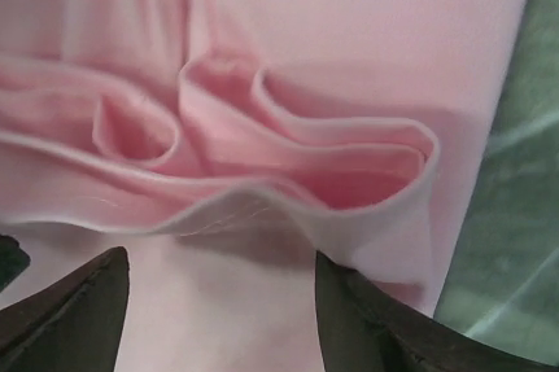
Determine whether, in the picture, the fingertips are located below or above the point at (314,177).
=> In the picture, the fingertips are below the point at (314,177).
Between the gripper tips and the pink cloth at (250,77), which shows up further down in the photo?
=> In the photo, the gripper tips appear further down.
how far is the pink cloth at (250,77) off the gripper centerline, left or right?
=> 9 millimeters right, more or less.
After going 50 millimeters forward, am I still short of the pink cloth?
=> No
